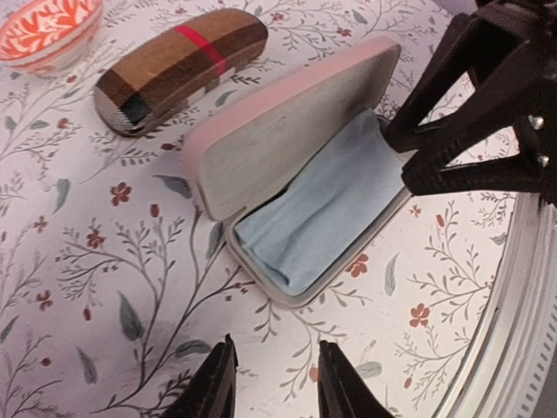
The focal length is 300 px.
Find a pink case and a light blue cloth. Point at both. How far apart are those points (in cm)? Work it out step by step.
Pink case: at (246, 151), depth ≈ 13.9 cm
Light blue cloth: at (294, 237), depth ≈ 18.2 cm
Gap across the image ≈ 5.2 cm
Depth gap = 18.2 - 13.9 = 4.3 cm
Total distance = sqrt(gap across the image^2 + depth gap^2) = sqrt(5.2^2 + 4.3^2) = 6.7 cm
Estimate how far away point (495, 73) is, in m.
0.080
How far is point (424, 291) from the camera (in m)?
0.193
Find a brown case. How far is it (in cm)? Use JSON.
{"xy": [178, 65], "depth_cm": 18.8}
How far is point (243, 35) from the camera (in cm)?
21.4
